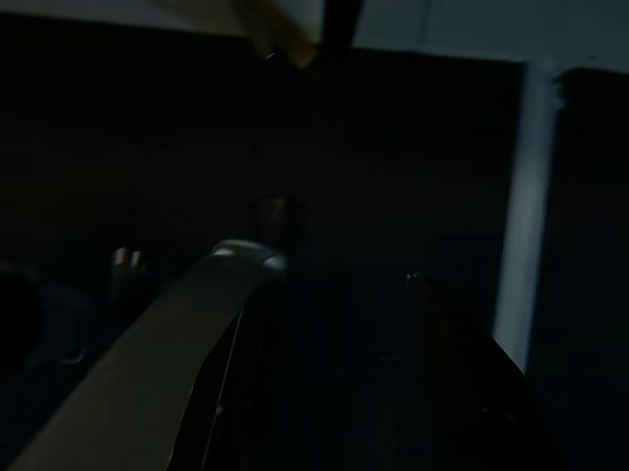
Q: Work out how far the surface at (397, 37) is from the camera's viewpoint.
A: 62.2 centimeters.
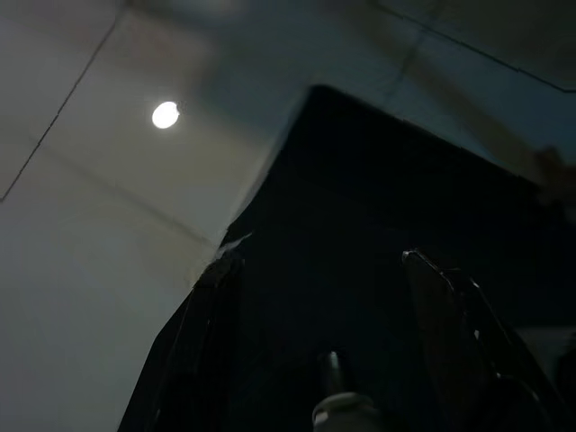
Q: Work out how far the surface at (130, 250) is from the camera's viewpoint.
A: 64.8 centimeters.
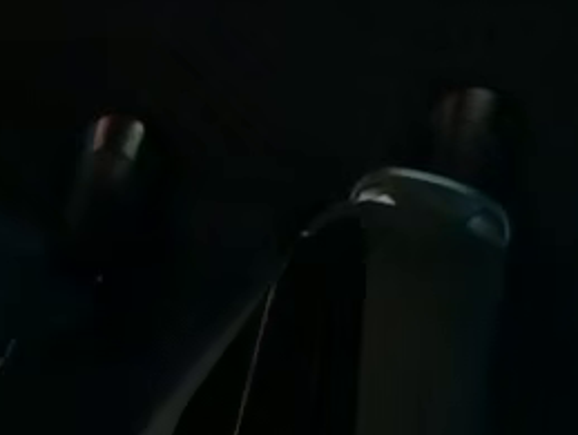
Q: Work out how far the surface at (507, 25) is from the camera's viewpoint.
A: 60.4 centimeters.
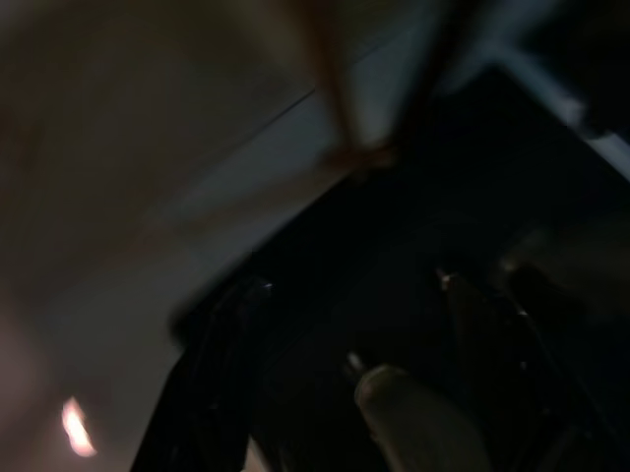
Q: Work out how far the surface at (261, 147) is from the camera's viewpoint.
A: 83.4 centimeters.
